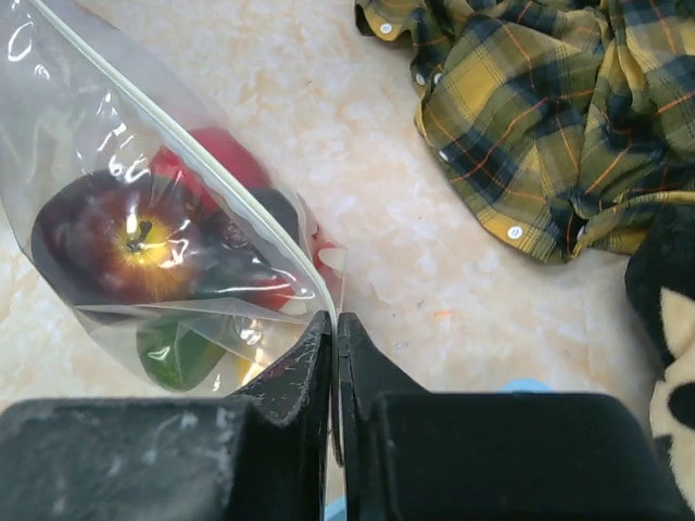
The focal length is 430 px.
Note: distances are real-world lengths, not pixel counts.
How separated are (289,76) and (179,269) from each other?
1.089ft

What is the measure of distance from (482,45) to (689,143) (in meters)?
0.198

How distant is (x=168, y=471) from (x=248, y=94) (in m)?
0.451

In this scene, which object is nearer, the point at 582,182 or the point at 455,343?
the point at 455,343

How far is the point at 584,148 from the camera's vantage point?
1.259ft

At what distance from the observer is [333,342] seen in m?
0.126

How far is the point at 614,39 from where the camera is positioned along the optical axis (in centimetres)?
40.9

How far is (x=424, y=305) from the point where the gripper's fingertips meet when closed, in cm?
20.9

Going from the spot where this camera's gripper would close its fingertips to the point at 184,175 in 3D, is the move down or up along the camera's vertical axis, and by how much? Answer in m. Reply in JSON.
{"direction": "up", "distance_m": 0.058}

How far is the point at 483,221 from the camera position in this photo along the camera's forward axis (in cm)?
38.0

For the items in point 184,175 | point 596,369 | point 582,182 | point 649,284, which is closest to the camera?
point 184,175

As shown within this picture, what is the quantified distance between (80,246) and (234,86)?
308 mm

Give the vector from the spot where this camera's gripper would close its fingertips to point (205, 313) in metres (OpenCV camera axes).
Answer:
(-0.060, 0.002, 0.041)

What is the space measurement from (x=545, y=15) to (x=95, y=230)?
0.458m

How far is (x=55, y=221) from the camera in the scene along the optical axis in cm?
18.4

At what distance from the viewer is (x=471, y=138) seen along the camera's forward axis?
41.8cm

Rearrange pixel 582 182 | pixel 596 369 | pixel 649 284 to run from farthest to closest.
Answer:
pixel 582 182 → pixel 596 369 → pixel 649 284

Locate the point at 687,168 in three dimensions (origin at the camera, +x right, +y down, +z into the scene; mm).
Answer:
(283, -79, 350)

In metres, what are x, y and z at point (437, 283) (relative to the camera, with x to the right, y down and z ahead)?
(0.075, 0.017, 0.356)

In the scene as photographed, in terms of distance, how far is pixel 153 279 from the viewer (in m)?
0.182

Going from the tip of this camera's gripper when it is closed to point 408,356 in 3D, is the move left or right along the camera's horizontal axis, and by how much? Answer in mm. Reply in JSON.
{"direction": "right", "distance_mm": 51}

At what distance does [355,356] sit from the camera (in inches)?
3.98

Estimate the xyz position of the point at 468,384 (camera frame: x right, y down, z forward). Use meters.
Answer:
(0.092, 0.092, 0.322)

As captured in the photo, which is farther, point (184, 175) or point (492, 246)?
point (492, 246)

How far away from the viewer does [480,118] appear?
1.350 ft

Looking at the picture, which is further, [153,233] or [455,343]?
[455,343]

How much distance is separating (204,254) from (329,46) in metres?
0.377
